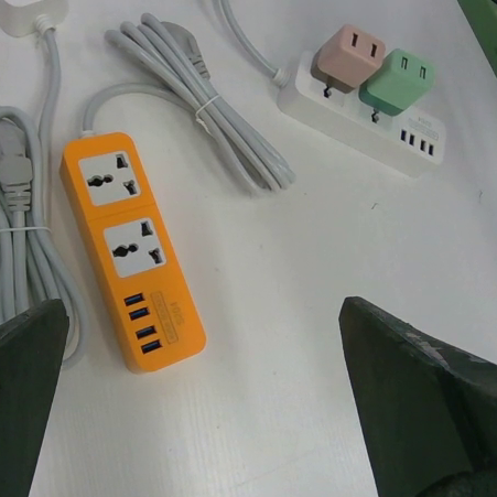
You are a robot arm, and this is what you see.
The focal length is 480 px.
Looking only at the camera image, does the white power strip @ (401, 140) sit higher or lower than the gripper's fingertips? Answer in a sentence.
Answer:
The white power strip @ (401, 140) is higher in the camera image.
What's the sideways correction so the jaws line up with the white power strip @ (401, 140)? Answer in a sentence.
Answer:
Taken left-right from the claw, the white power strip @ (401, 140) is located 17.6 cm to the right.
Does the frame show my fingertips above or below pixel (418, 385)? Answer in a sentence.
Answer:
The fingertips appear above pixel (418, 385) in the frame.
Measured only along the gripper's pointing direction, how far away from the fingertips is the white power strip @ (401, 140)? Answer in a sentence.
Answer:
Moving straight along its axis, the tool tip reaches the level of the white power strip @ (401, 140) after 26.1 cm.
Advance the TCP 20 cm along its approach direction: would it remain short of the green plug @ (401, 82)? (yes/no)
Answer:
yes
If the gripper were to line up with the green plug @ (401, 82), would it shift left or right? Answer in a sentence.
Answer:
In this image, the green plug @ (401, 82) sits on the gripper's right.
